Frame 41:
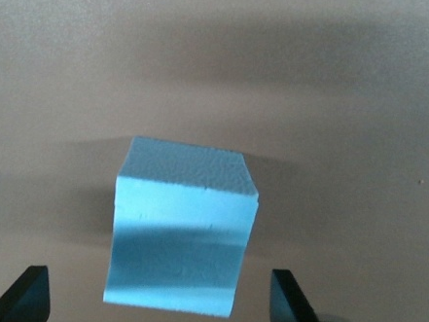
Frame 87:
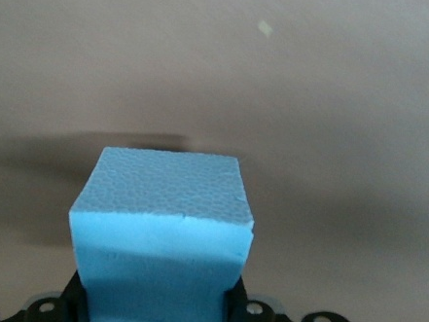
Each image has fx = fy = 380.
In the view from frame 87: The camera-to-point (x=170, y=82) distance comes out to 18.3cm.
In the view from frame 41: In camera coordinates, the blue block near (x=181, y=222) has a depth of 14.8cm.
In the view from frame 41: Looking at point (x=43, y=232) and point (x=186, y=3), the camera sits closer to point (x=186, y=3).
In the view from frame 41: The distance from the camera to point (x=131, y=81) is 18.8cm.
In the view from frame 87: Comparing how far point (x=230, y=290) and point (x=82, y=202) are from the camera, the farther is point (x=230, y=290).
